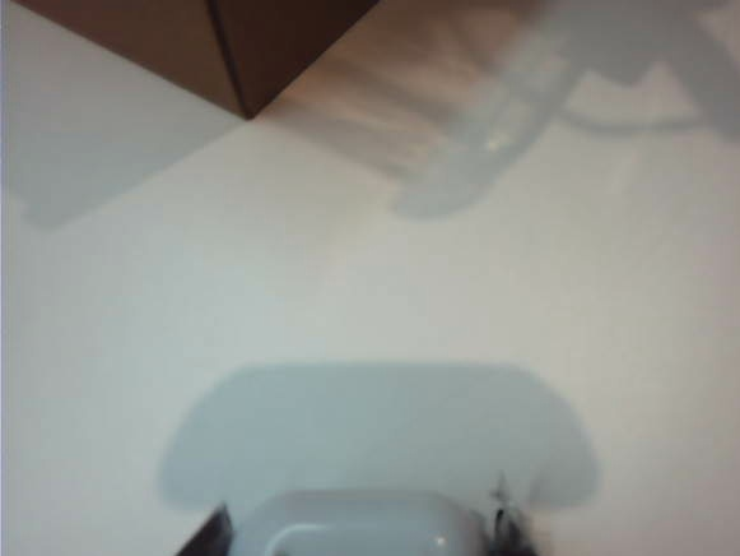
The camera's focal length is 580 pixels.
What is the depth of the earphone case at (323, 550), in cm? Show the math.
Physical span ≈ 3.8 cm
Opposite edges: (229, 550), (487, 550)
Span in pixels = 487 - 229 = 258 px
Depth = focal length × physical span / span in pixels = 580 × 3.8 / 258 = 8.5 cm
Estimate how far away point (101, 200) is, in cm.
14.5
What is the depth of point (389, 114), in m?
0.16
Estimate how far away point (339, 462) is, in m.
0.12
